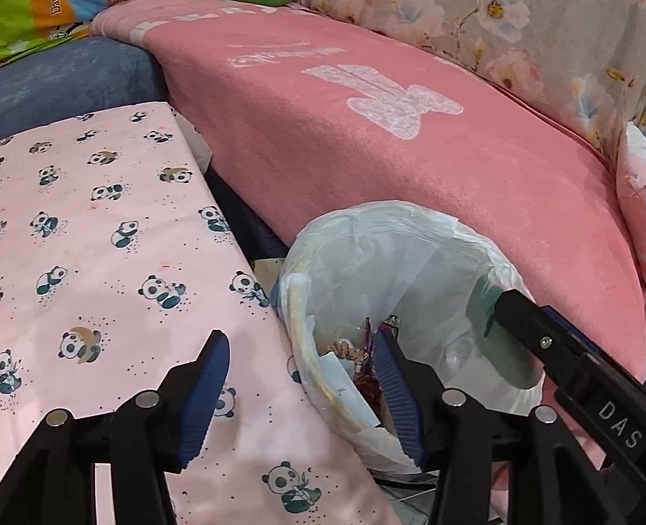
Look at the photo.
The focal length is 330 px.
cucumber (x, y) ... no cucumber in view
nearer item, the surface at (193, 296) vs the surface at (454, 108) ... surface at (193, 296)
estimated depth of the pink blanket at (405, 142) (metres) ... 0.38
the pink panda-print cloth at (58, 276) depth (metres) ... 0.21
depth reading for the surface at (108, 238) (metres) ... 0.24
